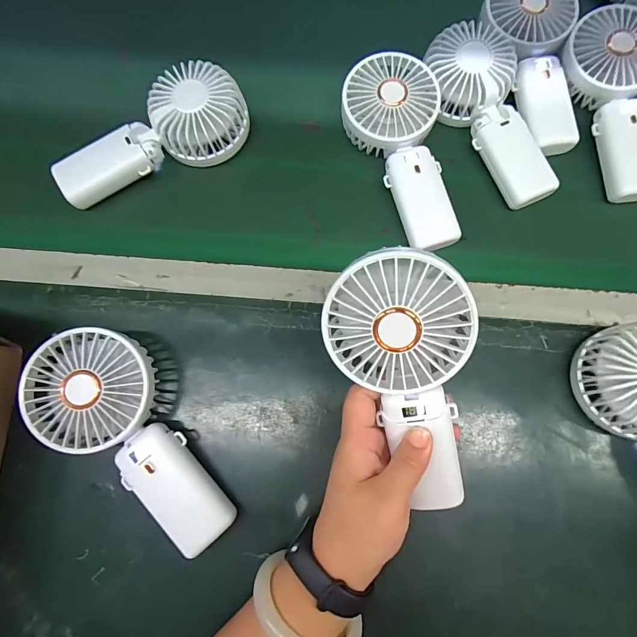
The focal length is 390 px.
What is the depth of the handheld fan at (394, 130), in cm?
35.6
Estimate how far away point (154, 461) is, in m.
0.266
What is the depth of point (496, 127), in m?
0.347
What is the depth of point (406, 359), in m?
0.237
